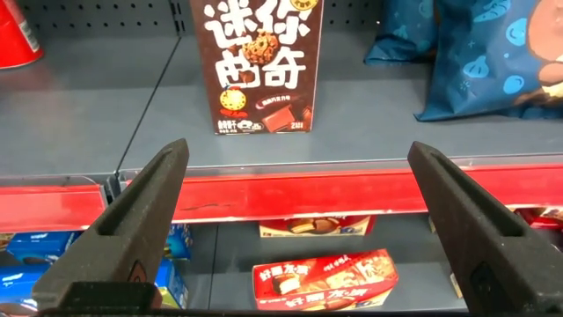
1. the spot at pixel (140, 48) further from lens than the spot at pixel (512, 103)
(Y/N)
Y
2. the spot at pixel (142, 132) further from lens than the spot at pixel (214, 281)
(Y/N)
N
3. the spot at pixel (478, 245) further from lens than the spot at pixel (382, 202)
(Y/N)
N
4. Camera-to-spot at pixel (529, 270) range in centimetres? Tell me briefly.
About 6.6 centimeters from the camera.
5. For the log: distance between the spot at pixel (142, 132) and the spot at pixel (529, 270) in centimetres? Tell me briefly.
It comes to 29.3 centimeters.
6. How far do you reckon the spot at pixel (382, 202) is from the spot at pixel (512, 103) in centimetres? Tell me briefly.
I get 15.2 centimeters.
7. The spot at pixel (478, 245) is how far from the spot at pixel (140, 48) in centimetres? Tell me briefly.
Just about 46.2 centimeters.
